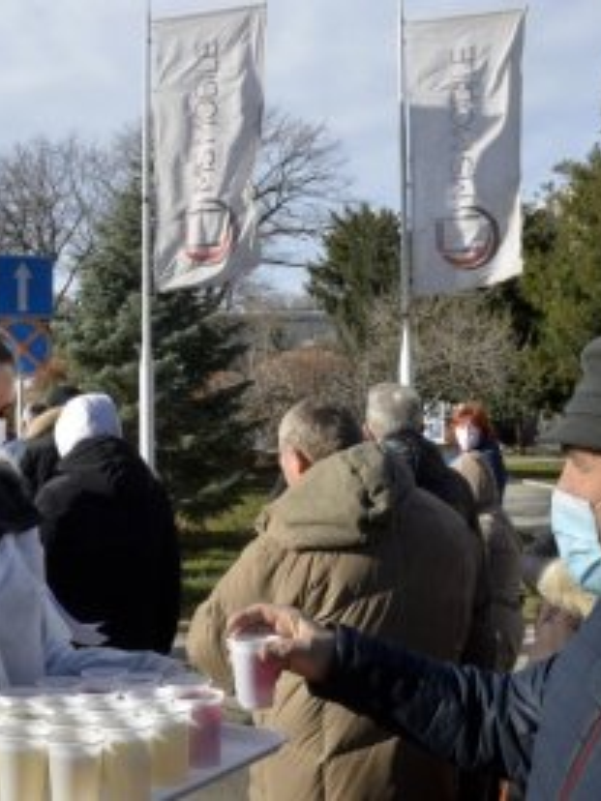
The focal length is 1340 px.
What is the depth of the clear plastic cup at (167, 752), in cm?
247.5
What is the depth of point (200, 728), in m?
2.650
